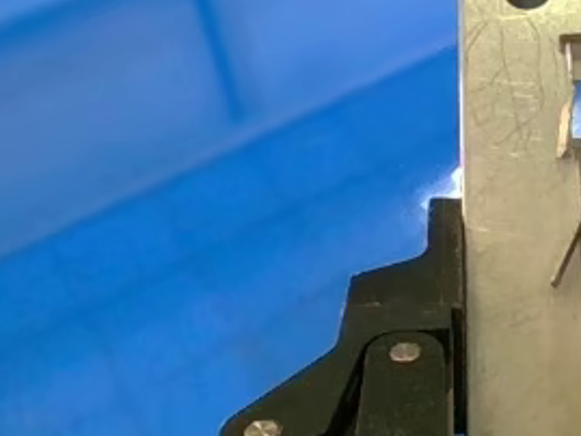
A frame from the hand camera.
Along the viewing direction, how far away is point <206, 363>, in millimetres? about 273 mm
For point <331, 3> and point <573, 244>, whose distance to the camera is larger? point <331, 3>
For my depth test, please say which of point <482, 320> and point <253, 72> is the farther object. point <253, 72>
